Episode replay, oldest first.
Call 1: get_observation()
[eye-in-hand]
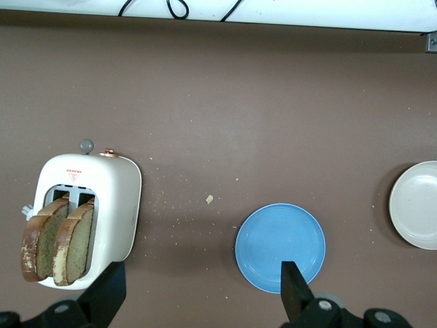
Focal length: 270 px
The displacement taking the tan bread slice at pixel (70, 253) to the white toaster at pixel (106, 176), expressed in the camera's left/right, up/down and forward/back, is 25 mm right, 103 mm up and 62 mm forward.
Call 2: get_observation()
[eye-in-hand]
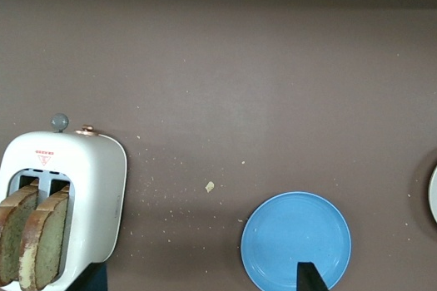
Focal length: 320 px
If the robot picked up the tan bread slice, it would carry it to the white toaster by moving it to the right in the frame.
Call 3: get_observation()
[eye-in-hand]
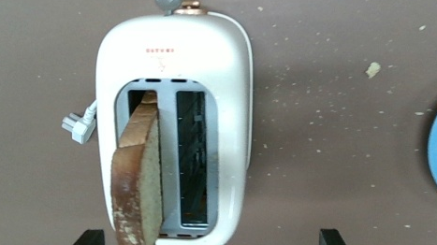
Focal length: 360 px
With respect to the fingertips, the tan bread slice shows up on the left side of the frame.
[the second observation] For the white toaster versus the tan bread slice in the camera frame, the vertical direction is up.
